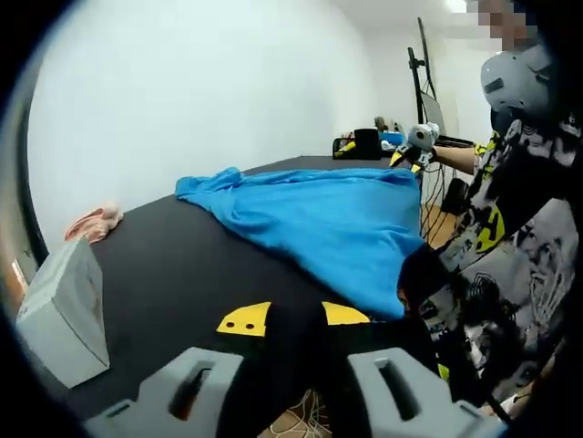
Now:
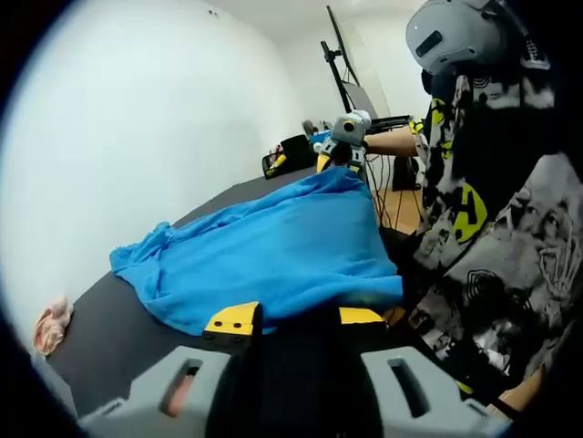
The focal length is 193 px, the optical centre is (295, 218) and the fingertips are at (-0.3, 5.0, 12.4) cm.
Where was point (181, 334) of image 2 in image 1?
[255, 246]
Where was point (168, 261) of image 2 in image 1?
[242, 195]
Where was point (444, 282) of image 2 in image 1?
[456, 281]
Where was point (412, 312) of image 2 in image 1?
[423, 302]
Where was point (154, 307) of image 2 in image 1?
[231, 224]
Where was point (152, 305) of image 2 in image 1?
[229, 222]
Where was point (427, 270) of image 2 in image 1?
[446, 271]
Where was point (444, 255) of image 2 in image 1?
[463, 260]
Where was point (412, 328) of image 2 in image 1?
[418, 313]
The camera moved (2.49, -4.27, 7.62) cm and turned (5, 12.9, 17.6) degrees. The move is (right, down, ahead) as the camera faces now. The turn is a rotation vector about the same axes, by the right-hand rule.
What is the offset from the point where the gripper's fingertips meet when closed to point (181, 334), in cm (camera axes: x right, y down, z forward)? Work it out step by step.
Same point in image 1: (255, 246)
Lens distortion: too large to triangulate
Depth ≈ 13.3 cm
Right of the camera ≈ -10.6 cm
Down from the camera ≈ 10.8 cm
From the fingertips = (right, down, depth) - fingertips = (-10.6, 10.8, 13.3) - (-0.3, 5.0, 12.4) = (-10.3, 5.8, 0.9) cm
Would the fingertips close on that exact spot? no
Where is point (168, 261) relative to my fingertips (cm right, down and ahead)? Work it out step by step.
Same point in image 1: (242, 195)
Lens distortion: too large to triangulate
Depth ≈ 27.3 cm
Right of the camera ≈ -21.6 cm
Down from the camera ≈ 7.2 cm
From the fingertips = (right, down, depth) - fingertips = (-21.6, 7.2, 27.3) - (-0.3, 5.0, 12.4) = (-21.3, 2.2, 14.9) cm
Would the fingertips close on that exact spot? no
